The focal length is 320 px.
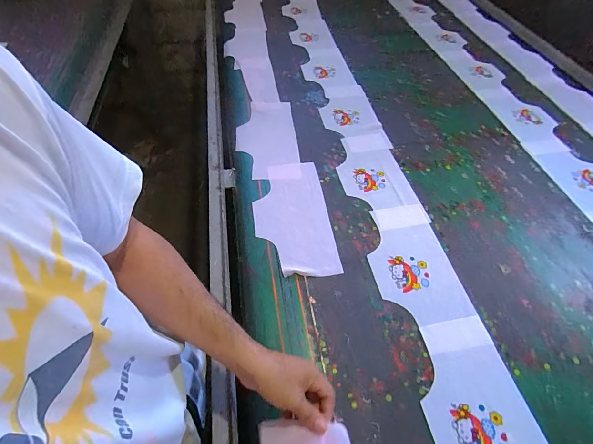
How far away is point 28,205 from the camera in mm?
205

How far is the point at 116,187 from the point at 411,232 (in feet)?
1.87

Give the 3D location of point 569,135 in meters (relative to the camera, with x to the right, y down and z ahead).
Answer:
(0.792, -0.252, 0.925)

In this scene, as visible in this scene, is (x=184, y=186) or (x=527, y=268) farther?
(x=184, y=186)

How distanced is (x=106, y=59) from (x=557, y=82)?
1892mm

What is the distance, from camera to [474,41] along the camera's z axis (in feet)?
4.08

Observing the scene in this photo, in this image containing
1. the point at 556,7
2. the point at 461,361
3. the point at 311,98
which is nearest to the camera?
the point at 461,361

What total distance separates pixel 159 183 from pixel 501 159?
1829mm

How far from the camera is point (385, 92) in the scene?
1.04m

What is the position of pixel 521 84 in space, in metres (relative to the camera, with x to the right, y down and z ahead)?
(0.751, -0.460, 1.064)

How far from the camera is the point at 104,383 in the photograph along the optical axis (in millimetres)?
272

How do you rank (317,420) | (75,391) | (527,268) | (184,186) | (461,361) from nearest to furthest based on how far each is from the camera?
(75,391) → (317,420) → (461,361) → (527,268) → (184,186)

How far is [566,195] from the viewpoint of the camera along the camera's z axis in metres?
0.77

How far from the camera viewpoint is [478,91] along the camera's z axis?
1.04m

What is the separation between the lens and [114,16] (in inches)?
57.66

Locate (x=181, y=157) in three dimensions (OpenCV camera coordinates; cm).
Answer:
(-79.1, -44.2, 220.1)

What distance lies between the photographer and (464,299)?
61.2 cm

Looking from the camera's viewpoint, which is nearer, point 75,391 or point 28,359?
point 28,359

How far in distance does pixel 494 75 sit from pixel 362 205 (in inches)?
30.30

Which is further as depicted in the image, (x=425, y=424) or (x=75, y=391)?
(x=425, y=424)

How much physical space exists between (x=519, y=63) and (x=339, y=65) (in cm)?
73.4

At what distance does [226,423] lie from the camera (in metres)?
0.49

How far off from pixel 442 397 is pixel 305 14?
4.674 feet
